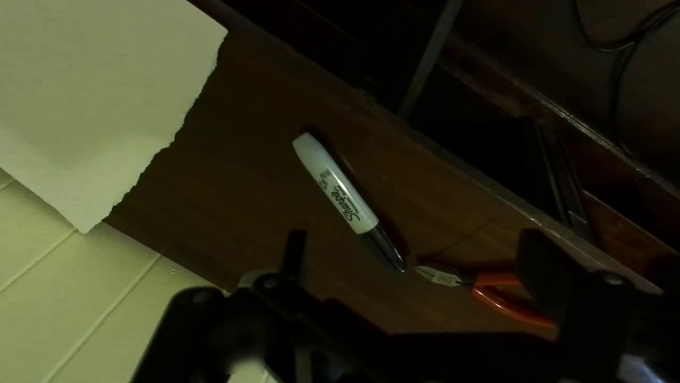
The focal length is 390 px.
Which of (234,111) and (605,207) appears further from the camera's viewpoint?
(605,207)

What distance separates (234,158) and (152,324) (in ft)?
0.630

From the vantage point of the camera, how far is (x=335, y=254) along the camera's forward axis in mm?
339

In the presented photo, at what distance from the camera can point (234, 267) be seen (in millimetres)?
392

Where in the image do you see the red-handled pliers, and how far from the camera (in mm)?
(493, 280), 294 mm

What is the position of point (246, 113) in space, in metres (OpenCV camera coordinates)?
(-0.069, -0.058, 0.278)

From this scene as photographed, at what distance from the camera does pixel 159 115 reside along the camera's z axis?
298 mm

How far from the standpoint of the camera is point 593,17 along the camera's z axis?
403 millimetres

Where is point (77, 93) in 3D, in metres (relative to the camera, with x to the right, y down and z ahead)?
(-0.211, -0.080, 0.310)

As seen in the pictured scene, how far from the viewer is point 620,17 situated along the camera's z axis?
15.64 inches

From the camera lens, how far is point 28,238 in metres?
0.374

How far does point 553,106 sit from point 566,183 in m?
0.149

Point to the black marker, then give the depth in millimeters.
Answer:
(348, 198), 278 millimeters

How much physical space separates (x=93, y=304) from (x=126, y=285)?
31 mm

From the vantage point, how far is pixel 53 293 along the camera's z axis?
0.351 metres

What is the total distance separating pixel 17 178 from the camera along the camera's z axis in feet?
1.290

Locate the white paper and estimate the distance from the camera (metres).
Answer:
(107, 96), 0.303 metres

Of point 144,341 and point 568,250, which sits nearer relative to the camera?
point 568,250

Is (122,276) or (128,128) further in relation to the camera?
(122,276)

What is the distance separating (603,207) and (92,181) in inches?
19.20
